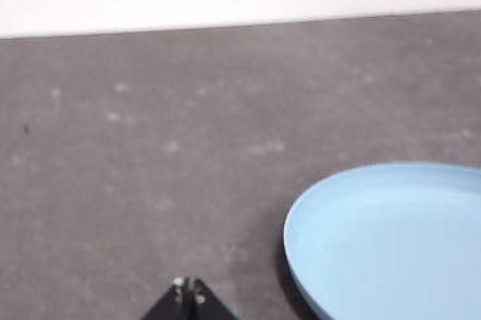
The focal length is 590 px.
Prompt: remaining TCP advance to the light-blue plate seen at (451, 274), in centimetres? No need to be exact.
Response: Roughly 18 centimetres ahead of the tips.

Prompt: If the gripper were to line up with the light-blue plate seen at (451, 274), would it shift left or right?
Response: right

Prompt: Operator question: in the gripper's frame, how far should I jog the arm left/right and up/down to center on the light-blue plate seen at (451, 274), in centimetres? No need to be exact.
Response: It's 15 centimetres right and 9 centimetres down in the gripper's frame.

